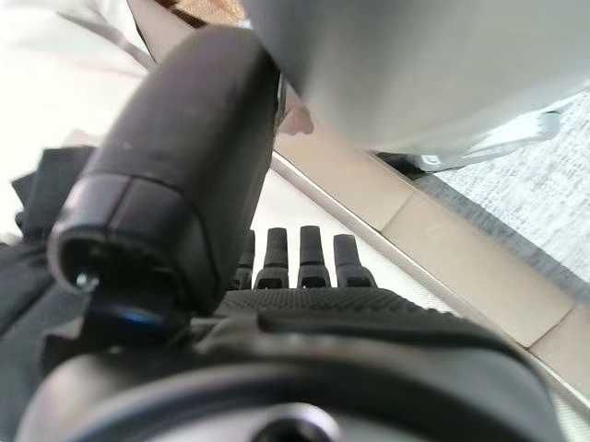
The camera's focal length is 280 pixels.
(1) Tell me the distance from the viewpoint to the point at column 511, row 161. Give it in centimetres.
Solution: 49.1cm
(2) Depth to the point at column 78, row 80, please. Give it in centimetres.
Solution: 35.9cm
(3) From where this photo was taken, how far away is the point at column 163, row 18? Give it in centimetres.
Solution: 50.0cm
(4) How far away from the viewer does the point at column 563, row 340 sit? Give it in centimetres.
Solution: 31.9cm
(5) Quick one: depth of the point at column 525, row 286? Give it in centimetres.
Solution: 34.0cm
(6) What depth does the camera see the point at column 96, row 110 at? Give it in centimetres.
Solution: 33.8cm
